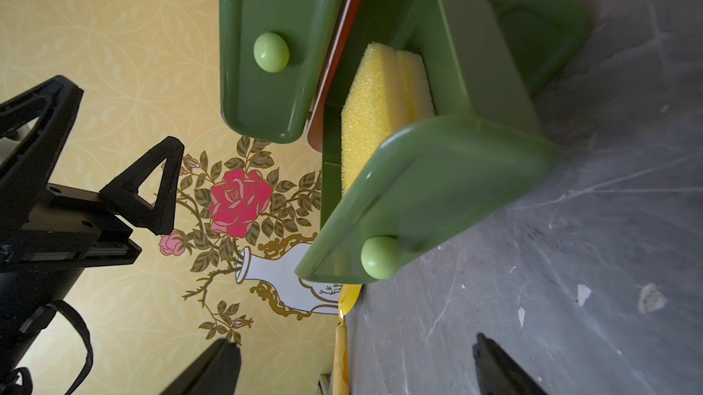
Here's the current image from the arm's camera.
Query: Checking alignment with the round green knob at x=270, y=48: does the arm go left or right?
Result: left
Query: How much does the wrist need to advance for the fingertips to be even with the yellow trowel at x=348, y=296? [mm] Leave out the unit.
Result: 270
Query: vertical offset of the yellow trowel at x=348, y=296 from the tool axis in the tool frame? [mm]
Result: 253 down
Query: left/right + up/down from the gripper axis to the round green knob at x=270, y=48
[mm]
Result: 53 left, 79 up
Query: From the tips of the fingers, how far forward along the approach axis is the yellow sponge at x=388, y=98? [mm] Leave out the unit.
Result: 128
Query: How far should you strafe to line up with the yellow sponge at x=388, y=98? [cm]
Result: 2.5 right
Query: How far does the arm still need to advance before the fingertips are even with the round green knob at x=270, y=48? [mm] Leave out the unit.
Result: 151
